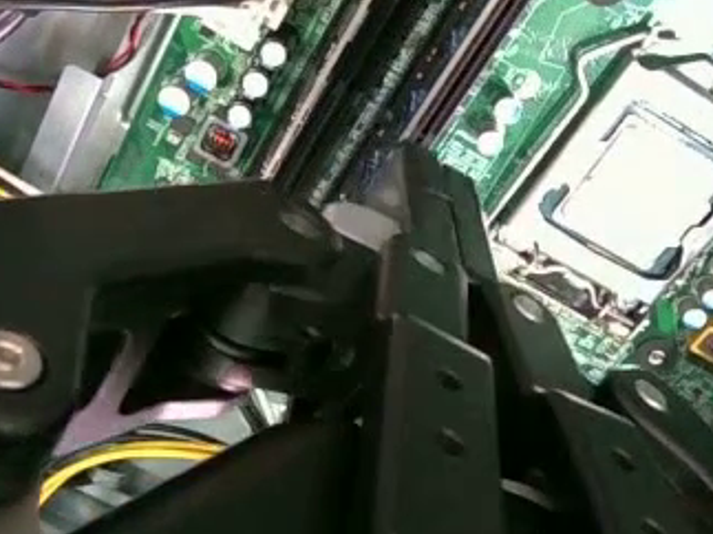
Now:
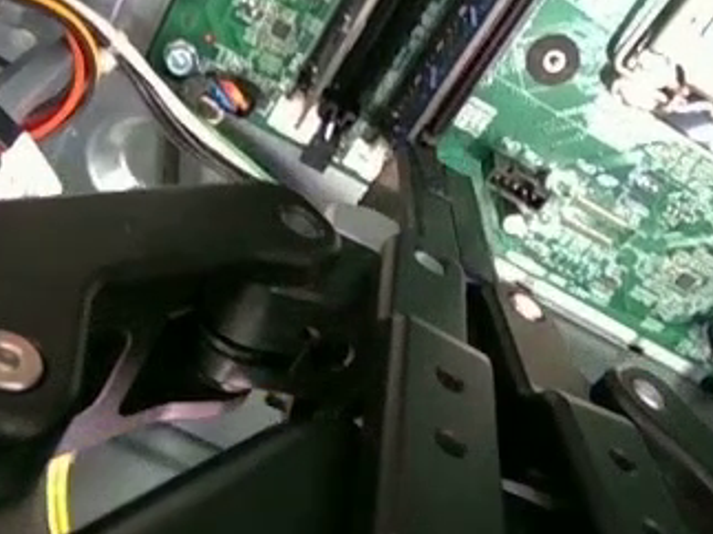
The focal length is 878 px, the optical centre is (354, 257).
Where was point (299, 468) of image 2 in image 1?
on the gripper
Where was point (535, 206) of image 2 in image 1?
hidden
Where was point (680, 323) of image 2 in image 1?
hidden
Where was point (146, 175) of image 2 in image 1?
hidden
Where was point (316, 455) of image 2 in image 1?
on the gripper
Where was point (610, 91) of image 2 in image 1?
hidden
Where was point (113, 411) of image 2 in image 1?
on the gripper
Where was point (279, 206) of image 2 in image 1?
on the gripper
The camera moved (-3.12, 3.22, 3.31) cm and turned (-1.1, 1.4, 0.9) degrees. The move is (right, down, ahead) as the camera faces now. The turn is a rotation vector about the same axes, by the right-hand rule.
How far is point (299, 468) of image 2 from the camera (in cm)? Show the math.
Match in image 1: it moves with the camera, so can't triangulate
Depth by eye ≈ 8.1 cm
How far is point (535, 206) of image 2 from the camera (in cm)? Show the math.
Match in image 1: hidden, so can't triangulate
Depth by eye ≈ 21.2 cm
